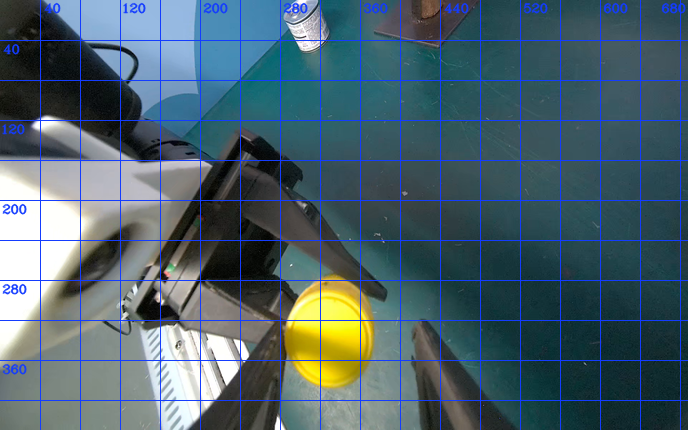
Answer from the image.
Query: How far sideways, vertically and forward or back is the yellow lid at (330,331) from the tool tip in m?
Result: left 0.006, up 0.011, back 0.005
